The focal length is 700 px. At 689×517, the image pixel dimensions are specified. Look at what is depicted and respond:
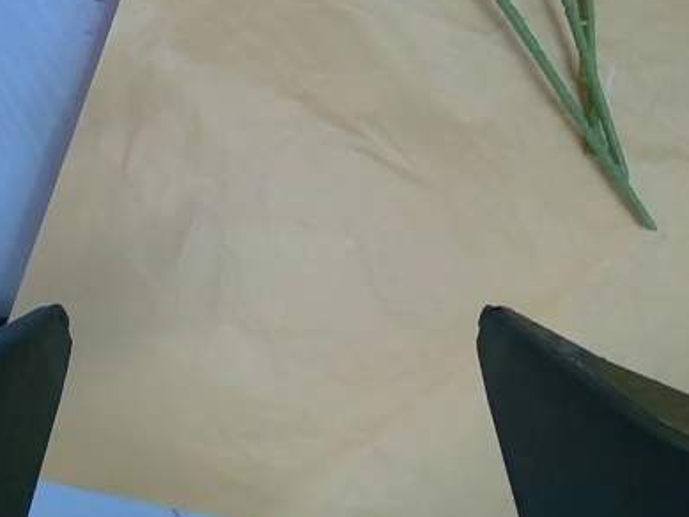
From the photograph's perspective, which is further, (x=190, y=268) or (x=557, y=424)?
(x=190, y=268)

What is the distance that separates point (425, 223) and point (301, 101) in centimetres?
8.3

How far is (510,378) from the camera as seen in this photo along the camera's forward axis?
0.433 ft

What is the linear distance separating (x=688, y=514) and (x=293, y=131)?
0.23 m

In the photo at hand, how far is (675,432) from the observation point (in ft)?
0.28

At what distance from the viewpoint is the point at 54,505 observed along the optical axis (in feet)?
0.99

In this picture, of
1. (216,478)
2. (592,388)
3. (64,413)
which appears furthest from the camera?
(216,478)

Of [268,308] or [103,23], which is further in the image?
[268,308]

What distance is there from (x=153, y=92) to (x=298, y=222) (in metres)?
0.08

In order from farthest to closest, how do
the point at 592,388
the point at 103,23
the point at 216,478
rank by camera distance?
1. the point at 216,478
2. the point at 103,23
3. the point at 592,388

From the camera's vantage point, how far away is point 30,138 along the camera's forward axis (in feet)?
0.84

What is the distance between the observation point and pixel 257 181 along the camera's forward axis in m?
0.29

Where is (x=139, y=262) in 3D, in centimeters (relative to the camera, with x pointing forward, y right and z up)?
(27.9, -8.4, -0.2)

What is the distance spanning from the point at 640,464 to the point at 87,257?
0.758ft

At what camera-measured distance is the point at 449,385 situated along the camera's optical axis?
1.167 feet

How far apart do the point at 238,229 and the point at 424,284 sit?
9.6cm

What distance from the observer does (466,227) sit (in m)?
0.33

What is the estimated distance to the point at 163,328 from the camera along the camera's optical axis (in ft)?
0.95

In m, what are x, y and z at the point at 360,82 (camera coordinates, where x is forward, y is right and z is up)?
(0.295, 0.006, 0.075)

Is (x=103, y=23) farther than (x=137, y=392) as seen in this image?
No

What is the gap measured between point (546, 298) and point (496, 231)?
50 millimetres

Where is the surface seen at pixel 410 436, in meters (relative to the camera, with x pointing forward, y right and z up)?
(0.356, 0.032, -0.089)

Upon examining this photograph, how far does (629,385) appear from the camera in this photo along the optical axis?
0.10 metres
